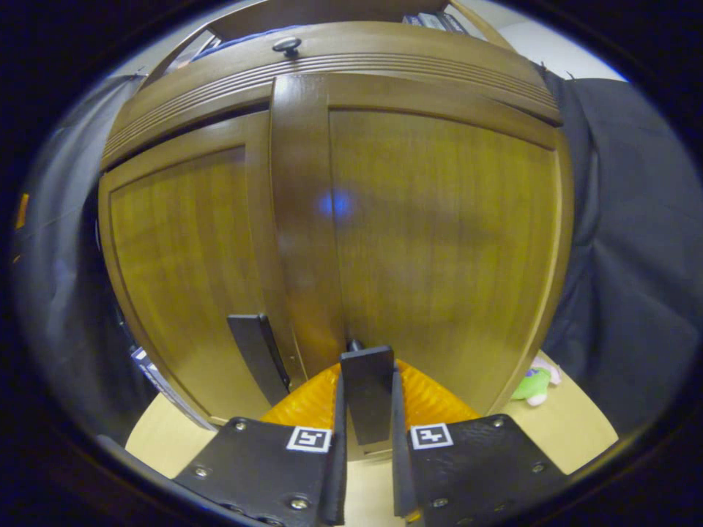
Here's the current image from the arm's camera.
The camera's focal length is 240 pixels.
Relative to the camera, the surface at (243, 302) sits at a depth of 7.1 in.
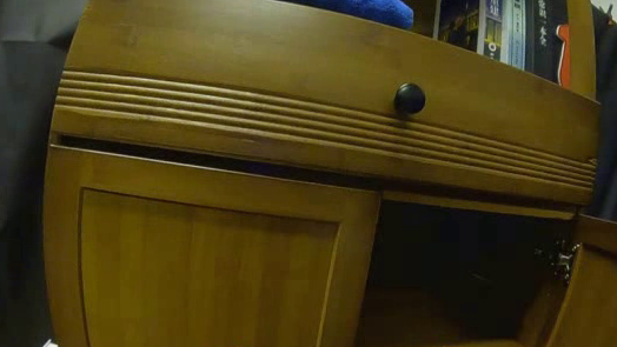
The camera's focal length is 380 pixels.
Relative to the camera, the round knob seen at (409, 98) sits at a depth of 11.1 in.
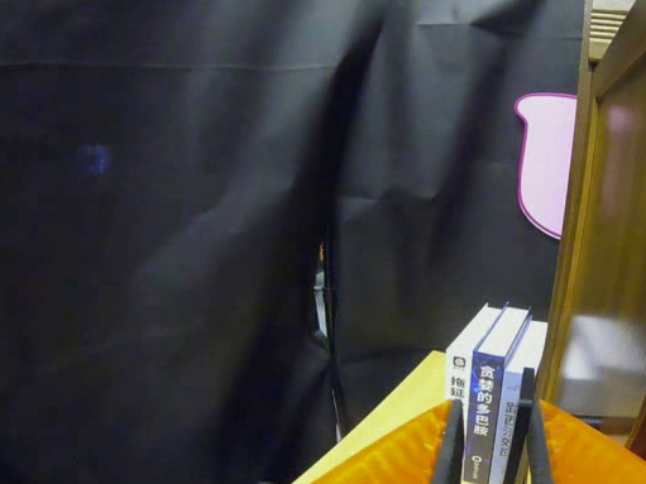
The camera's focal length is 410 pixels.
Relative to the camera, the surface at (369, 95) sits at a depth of 25.1 in.
